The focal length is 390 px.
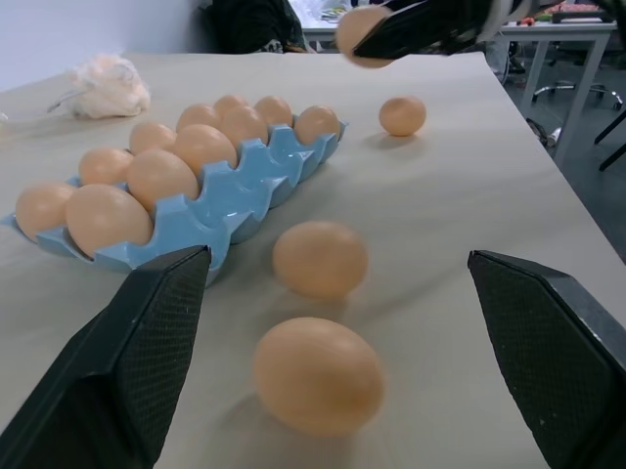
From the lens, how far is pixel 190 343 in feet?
0.296

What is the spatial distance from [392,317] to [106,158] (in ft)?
0.675

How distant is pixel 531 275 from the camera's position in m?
0.077

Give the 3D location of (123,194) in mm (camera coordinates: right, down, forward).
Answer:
(-104, -23, 214)

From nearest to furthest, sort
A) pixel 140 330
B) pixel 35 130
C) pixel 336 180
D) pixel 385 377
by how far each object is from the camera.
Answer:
pixel 140 330
pixel 385 377
pixel 336 180
pixel 35 130

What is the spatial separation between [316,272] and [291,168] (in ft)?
0.401

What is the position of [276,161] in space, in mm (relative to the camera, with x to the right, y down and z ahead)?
(-26, -56, 294)

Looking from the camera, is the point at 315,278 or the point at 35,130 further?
the point at 35,130

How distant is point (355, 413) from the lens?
0.127 m

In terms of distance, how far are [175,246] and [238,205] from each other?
53 mm

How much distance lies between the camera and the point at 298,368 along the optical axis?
0.130 meters

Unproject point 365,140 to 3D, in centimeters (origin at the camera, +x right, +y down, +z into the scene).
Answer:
(5.6, -9.8, 39.5)

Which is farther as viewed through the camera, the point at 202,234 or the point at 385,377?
the point at 202,234

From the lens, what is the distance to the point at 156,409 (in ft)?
0.229

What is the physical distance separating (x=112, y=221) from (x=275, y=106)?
201 mm

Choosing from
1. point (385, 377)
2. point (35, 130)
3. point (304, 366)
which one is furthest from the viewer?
point (35, 130)

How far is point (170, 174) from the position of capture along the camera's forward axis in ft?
0.771

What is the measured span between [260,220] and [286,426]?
0.403 ft

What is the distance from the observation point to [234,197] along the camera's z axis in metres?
0.250

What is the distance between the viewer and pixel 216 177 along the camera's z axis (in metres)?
0.250

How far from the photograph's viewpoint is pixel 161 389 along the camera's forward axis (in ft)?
0.236

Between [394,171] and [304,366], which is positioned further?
[394,171]

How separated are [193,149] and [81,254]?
101mm
